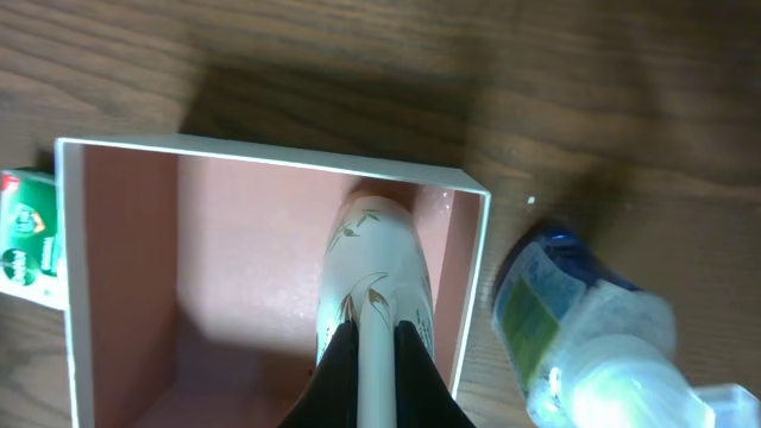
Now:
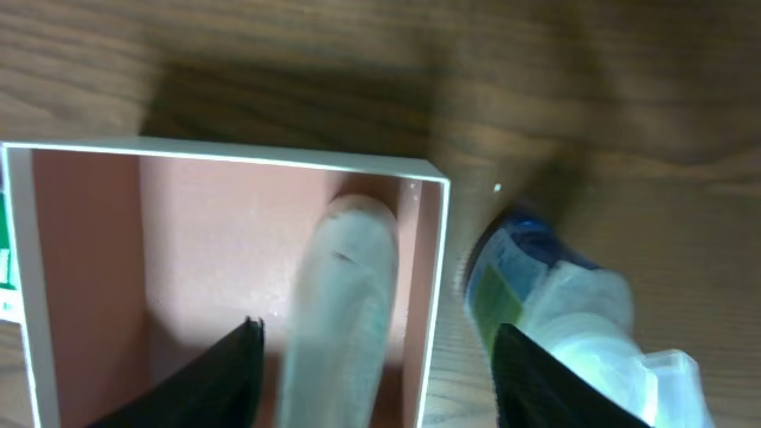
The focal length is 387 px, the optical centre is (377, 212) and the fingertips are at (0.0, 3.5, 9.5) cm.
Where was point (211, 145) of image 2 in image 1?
[249, 146]
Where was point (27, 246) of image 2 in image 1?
[74, 237]
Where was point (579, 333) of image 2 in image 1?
[621, 356]
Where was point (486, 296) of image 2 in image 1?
[517, 310]
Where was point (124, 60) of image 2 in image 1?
[169, 59]
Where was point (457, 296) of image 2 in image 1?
[484, 309]
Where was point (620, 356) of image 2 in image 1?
[665, 384]
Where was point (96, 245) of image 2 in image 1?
[135, 239]
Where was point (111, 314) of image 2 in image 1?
[144, 306]
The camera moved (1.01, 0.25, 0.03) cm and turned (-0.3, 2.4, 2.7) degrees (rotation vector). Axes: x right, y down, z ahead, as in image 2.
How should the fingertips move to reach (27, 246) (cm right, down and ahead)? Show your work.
Match in image 1: (74, 237)
Lens distortion: small
Corrected for the turn = (74, 237) rotated by (0.3, -2.4, -2.7) degrees = (49, 251)
Disparity in x = 49 - 27 = 22 px
Pixels from centre = 49 - 377 = -328 px
Depth = (focal length * move right - pixels from centre * move ahead) / disparity = (387 * 1.01 - (-328) * 0.03) / 22 = (390.87 - (-9.84)) / 22 = 400.71 / 22 = 18.2 cm
Right of the camera = (x - centre x) * depth / focal length = (27 - 377) * 18.2 / 387 = -16.5 cm
Down from the camera = (y - centre y) * depth / focal length = (246 - 212) * 18.2 / 387 = 1.6 cm
From the fingertips = (right, down, depth) - fingertips = (-16.5, 1.6, 18.2) - (0.0, 3.5, 9.5) = (-16.5, -1.9, 8.7) cm
Would closing now pinch that exact spot? no
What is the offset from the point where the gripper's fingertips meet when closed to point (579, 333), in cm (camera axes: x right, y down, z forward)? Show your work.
Match in image 1: (621, 356)
Lens distortion: small
Corrected for the turn = (621, 356) rotated by (0.3, -2.4, -2.7) degrees = (605, 339)
Disparity in x = 605 - 579 = 26 px
Pixels from centre = 605 - 377 = 228 px
Depth = (focal length * move right - pixels from centre * move ahead) / disparity = (387 * 1.01 - 228 * 0.03) / 26 = (390.87 - 6.84) / 26 = 384.03 / 26 = 14.8 cm
Right of the camera = (x - centre x) * depth / focal length = (579 - 377) * 14.8 / 387 = 7.7 cm
Down from the camera = (y - centre y) * depth / focal length = (333 - 212) * 14.8 / 387 = 4.6 cm
From the fingertips = (right, down, depth) - fingertips = (7.7, 4.6, 14.8) - (0.0, 3.5, 9.5) = (7.7, 1.1, 5.3) cm
Would closing now pinch that exact spot? no
